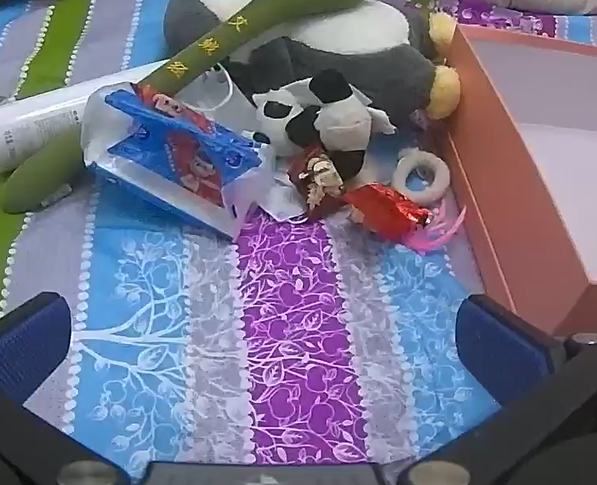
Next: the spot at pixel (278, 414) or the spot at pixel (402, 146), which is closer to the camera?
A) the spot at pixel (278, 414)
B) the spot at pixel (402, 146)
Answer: A) the spot at pixel (278, 414)
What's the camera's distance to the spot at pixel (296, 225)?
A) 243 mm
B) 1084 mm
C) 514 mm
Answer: C) 514 mm
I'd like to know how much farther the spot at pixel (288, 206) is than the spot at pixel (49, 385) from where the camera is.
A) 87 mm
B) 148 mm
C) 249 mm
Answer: B) 148 mm
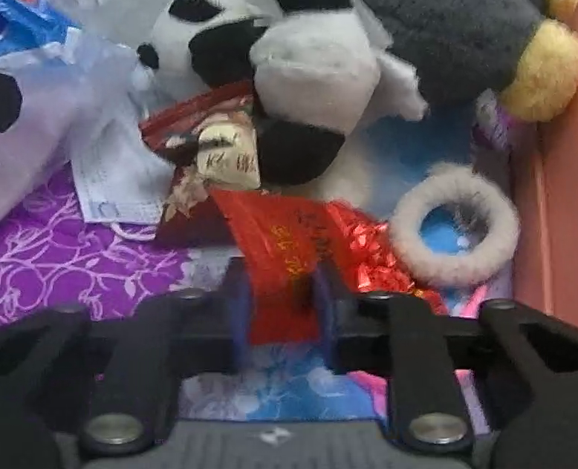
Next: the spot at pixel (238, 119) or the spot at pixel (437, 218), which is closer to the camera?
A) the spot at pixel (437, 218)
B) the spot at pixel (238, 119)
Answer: B) the spot at pixel (238, 119)
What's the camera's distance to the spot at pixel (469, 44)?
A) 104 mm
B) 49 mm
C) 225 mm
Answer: C) 225 mm
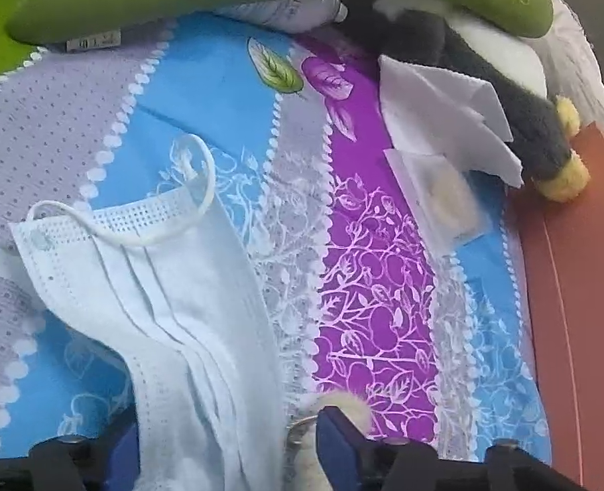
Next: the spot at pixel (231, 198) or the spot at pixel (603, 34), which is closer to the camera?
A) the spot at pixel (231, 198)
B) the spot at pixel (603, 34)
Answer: A) the spot at pixel (231, 198)
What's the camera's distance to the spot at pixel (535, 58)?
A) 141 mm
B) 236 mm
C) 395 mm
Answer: C) 395 mm
